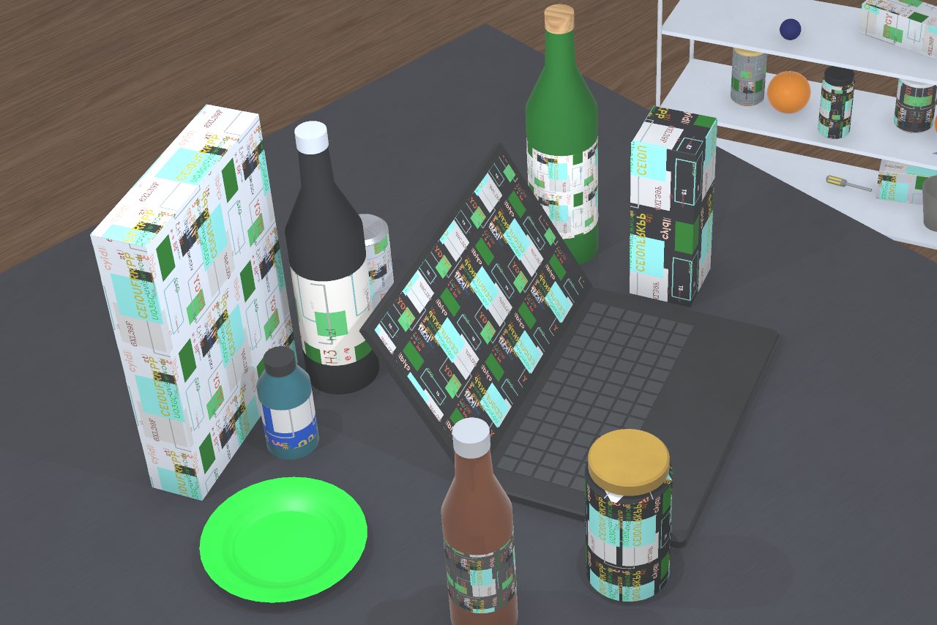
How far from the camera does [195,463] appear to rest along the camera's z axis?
1.64 metres

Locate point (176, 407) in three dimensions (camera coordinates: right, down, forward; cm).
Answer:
(-26.8, 8.7, 159.4)

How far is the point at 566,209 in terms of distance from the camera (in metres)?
1.86

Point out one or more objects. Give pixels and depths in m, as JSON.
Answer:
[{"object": "jar", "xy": [628, 514], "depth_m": 1.469}]

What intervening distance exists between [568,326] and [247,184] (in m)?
0.39

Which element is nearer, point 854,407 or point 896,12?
point 854,407

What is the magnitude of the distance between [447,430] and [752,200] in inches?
21.54

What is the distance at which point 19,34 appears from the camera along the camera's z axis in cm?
416.0

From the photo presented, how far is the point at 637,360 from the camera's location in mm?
1775

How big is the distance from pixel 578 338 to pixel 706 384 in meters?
0.15

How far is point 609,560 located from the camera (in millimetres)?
1513

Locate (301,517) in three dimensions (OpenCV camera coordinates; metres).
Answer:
(-0.159, 0.194, 1.644)

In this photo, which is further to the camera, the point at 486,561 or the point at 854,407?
the point at 854,407

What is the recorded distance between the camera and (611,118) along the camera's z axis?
213.2 cm

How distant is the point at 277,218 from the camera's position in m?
2.01

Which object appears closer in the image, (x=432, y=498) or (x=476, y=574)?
(x=476, y=574)

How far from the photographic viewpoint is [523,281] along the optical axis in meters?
1.78

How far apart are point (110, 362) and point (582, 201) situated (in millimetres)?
530
